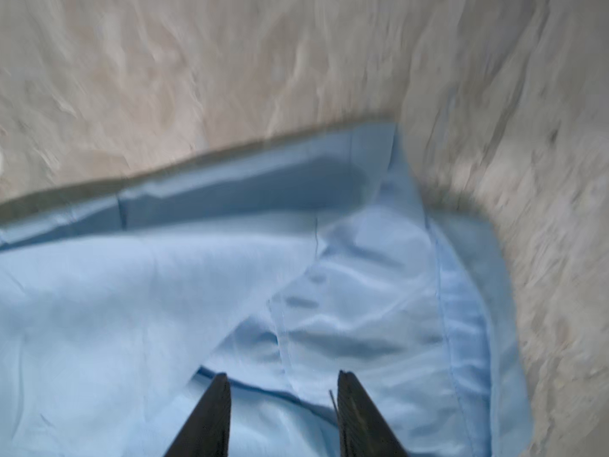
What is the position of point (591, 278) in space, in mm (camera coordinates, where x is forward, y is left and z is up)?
(168, -153, -25)

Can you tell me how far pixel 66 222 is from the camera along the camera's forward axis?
18.7 cm

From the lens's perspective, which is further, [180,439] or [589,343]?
[589,343]

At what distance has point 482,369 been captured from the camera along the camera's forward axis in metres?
0.17

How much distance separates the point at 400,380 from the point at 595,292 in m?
0.11

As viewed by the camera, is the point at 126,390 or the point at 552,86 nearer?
the point at 552,86

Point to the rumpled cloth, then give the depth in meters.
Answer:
(83, 327), 0.183 meters

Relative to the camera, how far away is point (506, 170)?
163 millimetres

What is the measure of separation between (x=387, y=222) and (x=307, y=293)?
6.1 centimetres

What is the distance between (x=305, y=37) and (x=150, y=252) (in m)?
0.15

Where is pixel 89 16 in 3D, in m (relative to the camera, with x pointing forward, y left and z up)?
(0.178, 0.143, 0.132)

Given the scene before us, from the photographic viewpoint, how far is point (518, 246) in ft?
0.56

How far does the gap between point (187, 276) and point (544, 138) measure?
207mm

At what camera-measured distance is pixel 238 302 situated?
0.17m

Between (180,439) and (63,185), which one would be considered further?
(63,185)

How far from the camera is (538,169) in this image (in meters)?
0.16

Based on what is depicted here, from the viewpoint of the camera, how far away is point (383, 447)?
0.07m

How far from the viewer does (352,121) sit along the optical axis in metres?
0.17
